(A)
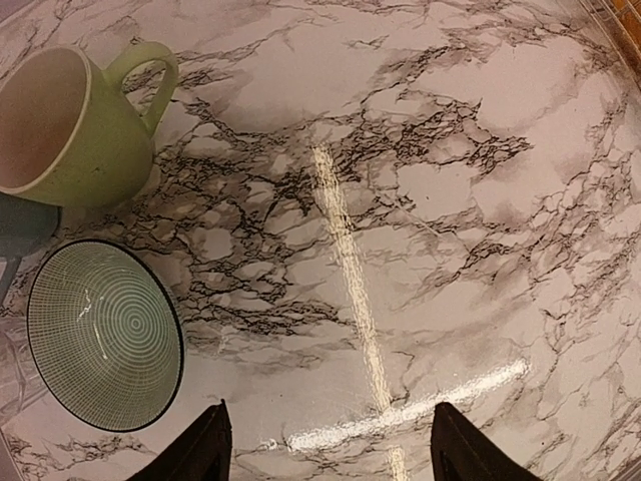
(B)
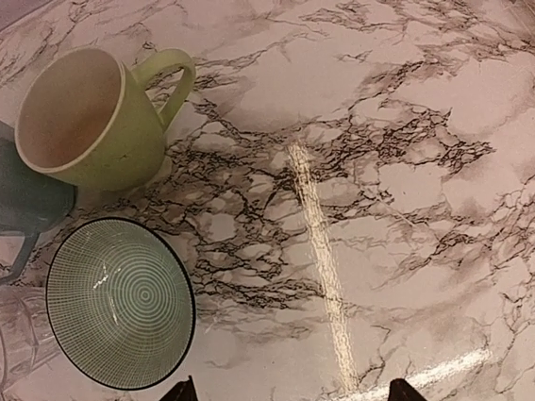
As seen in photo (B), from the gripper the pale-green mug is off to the left.
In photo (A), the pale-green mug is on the left.
